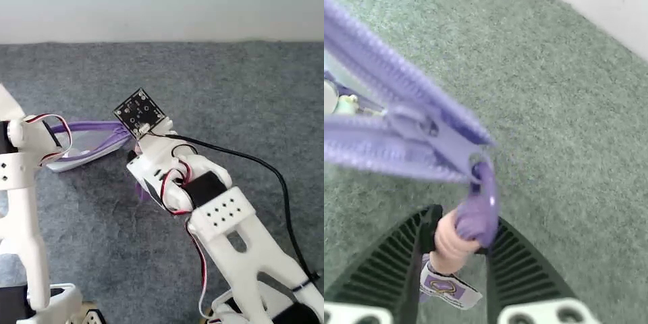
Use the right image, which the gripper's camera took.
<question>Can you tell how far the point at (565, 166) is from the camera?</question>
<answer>28.5 cm</answer>
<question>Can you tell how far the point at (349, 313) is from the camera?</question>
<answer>6.9 cm</answer>
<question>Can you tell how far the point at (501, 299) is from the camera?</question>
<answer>8.2 cm</answer>
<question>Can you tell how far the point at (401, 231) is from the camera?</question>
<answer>10.9 cm</answer>
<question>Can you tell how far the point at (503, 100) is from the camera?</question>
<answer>30.4 cm</answer>
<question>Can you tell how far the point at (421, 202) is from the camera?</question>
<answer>24.8 cm</answer>
